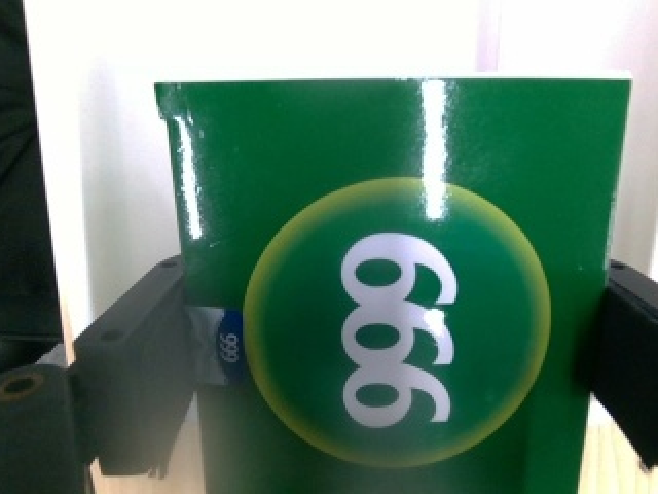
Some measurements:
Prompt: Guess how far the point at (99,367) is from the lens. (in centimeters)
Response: 6.5 cm

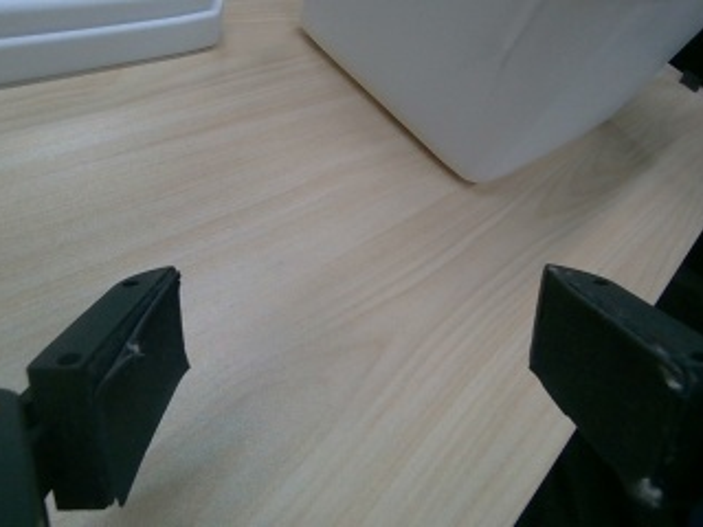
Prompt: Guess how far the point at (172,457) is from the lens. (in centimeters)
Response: 15.0 cm

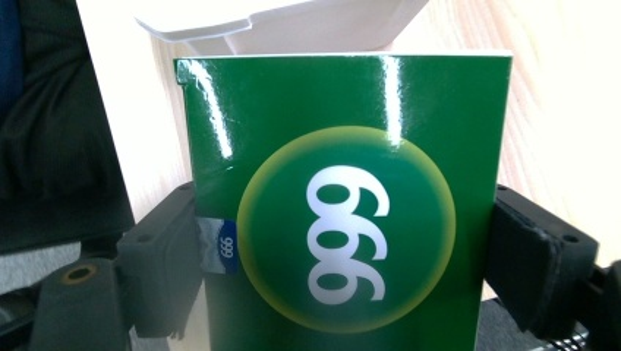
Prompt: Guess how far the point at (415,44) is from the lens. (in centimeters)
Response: 26.8 cm

